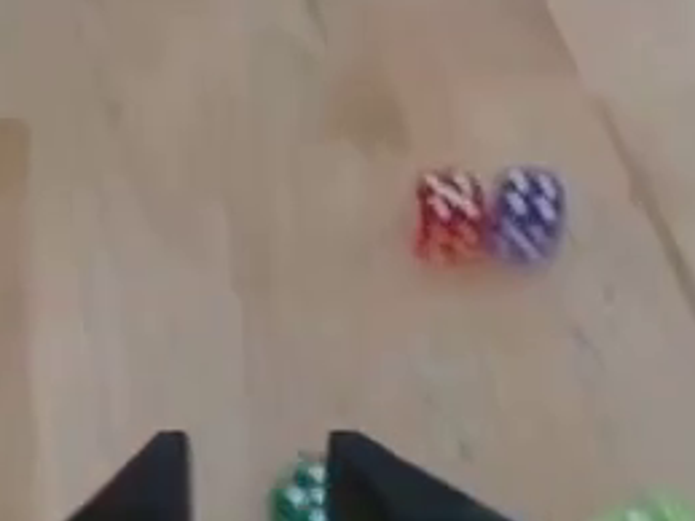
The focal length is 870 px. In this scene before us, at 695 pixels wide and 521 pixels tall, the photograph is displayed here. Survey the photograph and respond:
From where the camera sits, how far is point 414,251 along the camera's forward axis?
0.647ft

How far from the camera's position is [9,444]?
163 millimetres

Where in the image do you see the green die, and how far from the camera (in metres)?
(301, 506), 0.162 metres

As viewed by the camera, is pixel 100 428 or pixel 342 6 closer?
pixel 100 428

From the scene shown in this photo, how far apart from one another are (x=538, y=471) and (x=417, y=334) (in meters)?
0.036

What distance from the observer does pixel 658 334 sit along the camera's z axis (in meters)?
0.192

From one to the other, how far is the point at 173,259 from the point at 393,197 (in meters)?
0.052

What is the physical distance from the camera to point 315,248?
0.196m

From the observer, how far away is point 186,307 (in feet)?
0.604

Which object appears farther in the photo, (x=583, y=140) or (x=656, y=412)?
(x=583, y=140)

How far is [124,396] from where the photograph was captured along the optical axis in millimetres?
172

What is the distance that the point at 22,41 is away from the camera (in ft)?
0.731

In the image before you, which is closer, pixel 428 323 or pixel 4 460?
pixel 4 460

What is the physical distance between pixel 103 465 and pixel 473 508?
100 millimetres

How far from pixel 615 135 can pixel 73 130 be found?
5.06 inches

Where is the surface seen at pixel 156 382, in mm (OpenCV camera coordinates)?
(-39, 25, 174)

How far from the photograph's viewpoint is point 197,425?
170mm

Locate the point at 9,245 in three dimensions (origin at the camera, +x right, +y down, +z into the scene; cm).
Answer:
(-7.7, -0.4, 18.8)
